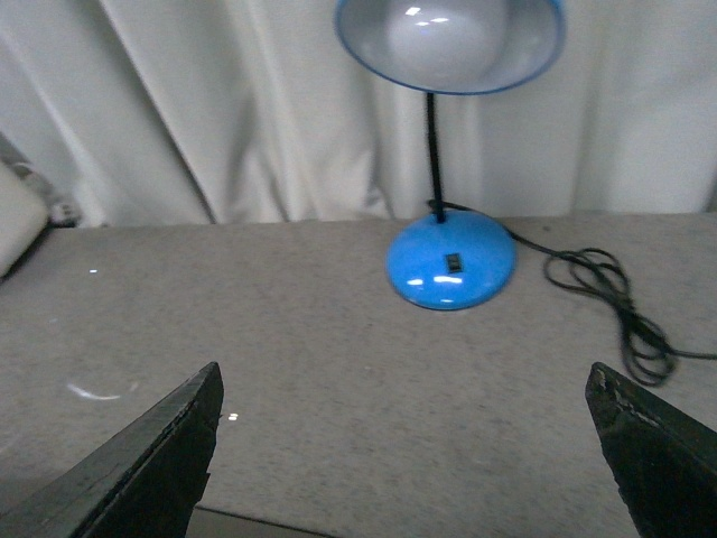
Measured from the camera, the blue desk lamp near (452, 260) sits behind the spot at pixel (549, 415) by 3.7 inches.
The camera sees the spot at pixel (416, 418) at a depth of 14.9 inches.
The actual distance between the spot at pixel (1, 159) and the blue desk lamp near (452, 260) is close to 27.7 inches.
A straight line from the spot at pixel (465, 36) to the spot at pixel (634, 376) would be 11.7 inches long.
